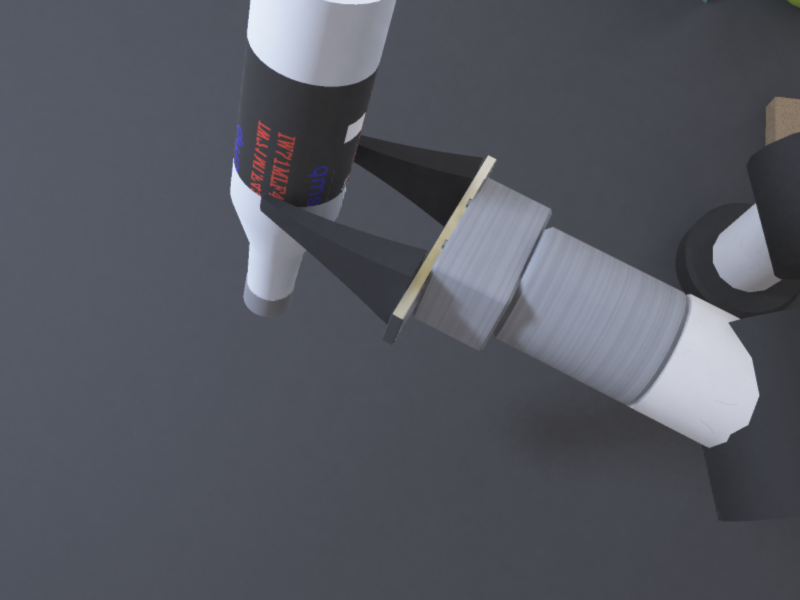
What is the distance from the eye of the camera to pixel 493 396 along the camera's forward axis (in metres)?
0.717

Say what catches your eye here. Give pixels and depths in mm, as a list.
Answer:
- bottle (300, 124): 354 mm

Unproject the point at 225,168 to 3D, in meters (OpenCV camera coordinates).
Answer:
(-0.171, -0.129, 0.775)

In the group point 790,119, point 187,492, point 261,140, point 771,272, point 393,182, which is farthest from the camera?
point 790,119

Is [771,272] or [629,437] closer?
[771,272]

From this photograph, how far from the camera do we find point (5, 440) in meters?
0.708

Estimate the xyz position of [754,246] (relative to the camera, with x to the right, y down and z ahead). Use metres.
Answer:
(0.285, -0.043, 0.638)

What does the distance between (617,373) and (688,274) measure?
15.02 inches

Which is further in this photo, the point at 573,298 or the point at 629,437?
the point at 629,437

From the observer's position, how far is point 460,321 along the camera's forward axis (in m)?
0.384

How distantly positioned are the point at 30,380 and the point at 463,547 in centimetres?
41.7

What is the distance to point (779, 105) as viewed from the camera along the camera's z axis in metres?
0.767

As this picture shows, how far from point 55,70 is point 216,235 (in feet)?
0.813

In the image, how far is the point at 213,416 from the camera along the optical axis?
2.339 feet

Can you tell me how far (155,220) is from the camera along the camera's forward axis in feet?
2.498

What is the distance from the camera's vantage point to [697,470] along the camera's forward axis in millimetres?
700

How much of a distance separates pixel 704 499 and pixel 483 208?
0.433m

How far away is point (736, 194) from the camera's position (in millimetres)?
768
